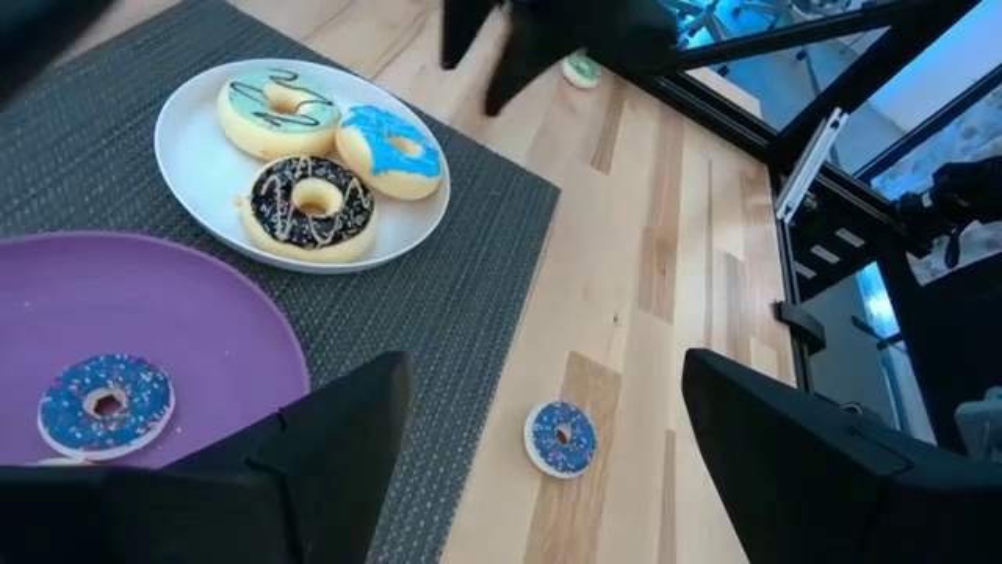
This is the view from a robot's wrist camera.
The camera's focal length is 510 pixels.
Comparing the white plate at (207, 169) with the small pale donut at (387, 151), the longer one in reality is the white plate.
the on-screen vertical direction for getting the white plate at (207, 169) to the small blue sprinkled donut at (105, 408) is down
Vertical direction in the photo, the small blue sprinkled donut at (105, 408) to the small pale donut at (387, 151): up.
To reach the small pale donut at (387, 151), the white plate at (207, 169) would have to move horizontally in the image, toward the right.
In the photo, the small pale donut at (387, 151) appears, relative to the small blue sprinkled donut at (105, 408), more to the right.
Pushing the small blue sprinkled donut at (105, 408) to the small pale donut at (387, 151) moves it, in depth from the camera, farther
